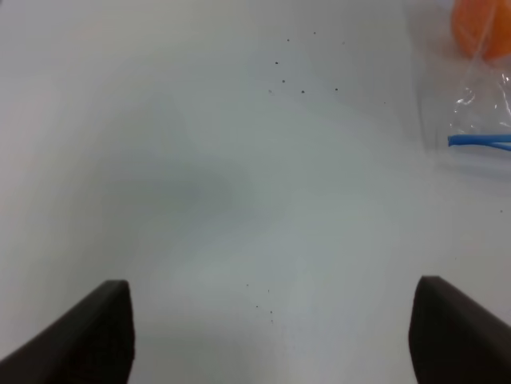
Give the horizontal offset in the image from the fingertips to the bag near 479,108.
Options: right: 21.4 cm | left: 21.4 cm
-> right: 21.4 cm
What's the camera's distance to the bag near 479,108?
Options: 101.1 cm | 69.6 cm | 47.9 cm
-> 47.9 cm
